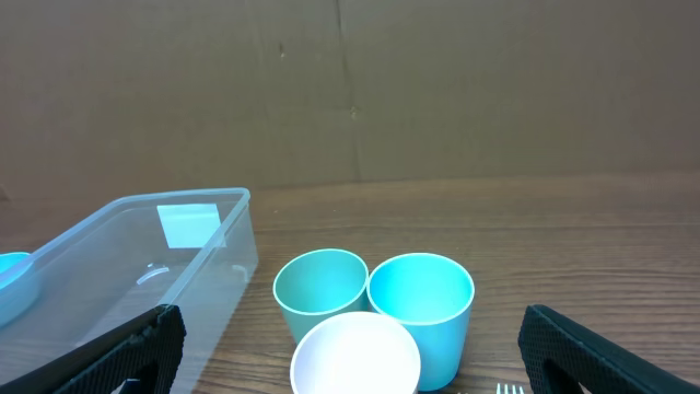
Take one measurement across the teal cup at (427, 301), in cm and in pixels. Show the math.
Actual size ≈ 8.7 cm
Edges: (400, 255), (460, 358)
Apparent size = √((460 - 400)² + (358 - 255)²) = 119 px
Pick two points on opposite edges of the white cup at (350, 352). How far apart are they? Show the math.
Actual size ≈ 7.4 cm
Edges: (294, 352), (418, 352)
Apparent size = 418 - 294 = 124 px
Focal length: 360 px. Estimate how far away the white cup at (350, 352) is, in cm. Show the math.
Depth = focal length × actual size / apparent size = 360 × 7.4 / 124 = 21.5 cm
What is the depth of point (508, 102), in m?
0.54
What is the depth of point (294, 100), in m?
0.59
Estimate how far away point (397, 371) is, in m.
0.20
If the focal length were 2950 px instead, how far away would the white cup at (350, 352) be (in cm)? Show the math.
Depth = focal length × actual size / apparent size = 2950 × 7.4 / 124 = 176.0 cm
